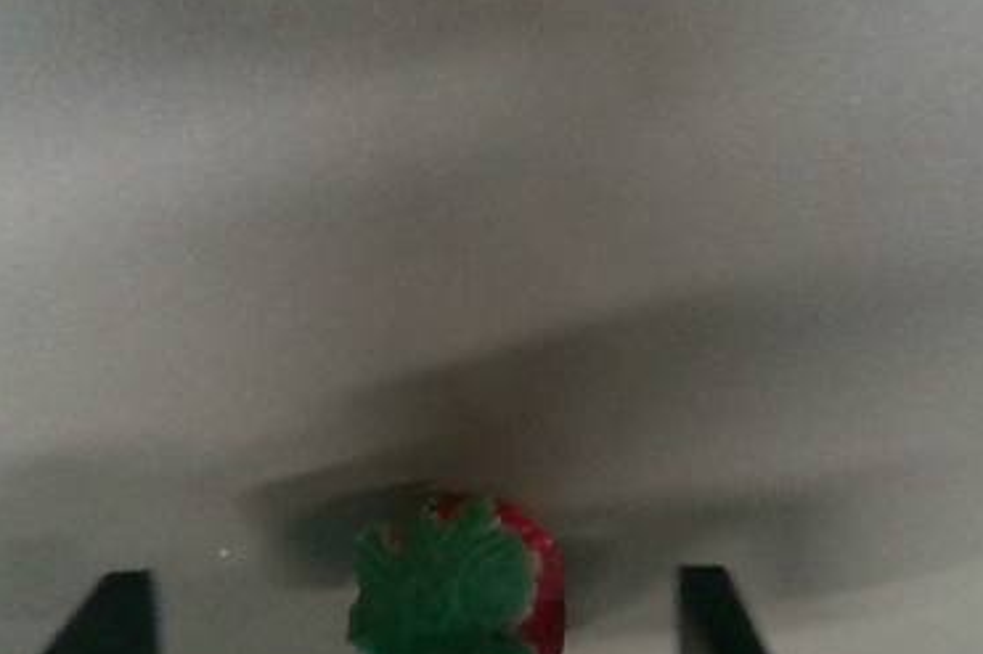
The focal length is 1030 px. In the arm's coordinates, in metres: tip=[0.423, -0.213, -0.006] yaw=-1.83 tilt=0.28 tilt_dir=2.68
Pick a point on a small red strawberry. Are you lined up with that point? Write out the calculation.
Small red strawberry: at (459, 618)
Spot straight below the gripper: (418, 599)
Gap right in the image: about 0.008 m
Gap up in the image: about 0.009 m
Image right, in the arm's axes = (cos(yaw), sin(yaw)) = (cos(-1.83), sin(-1.83)) = (-0.256, -0.967)
Image up, in the arm's axes = (-sin(yaw), cos(yaw)) = (0.967, -0.256)
Move = gap right * image right + gap up * image up = 0.008 * (-0.256, -0.967) + 0.009 * (0.967, -0.256) = (0.007, -0.010) m
New position = tip + move = (0.423, -0.213) + (0.007, -0.010) = (0.430, -0.223) m
Length of the move = sqrt(0.007^2 + (-0.010)^2) = 0.012 m
Lined up (within 0.02 m)? 0.012 < 0.02, so yes
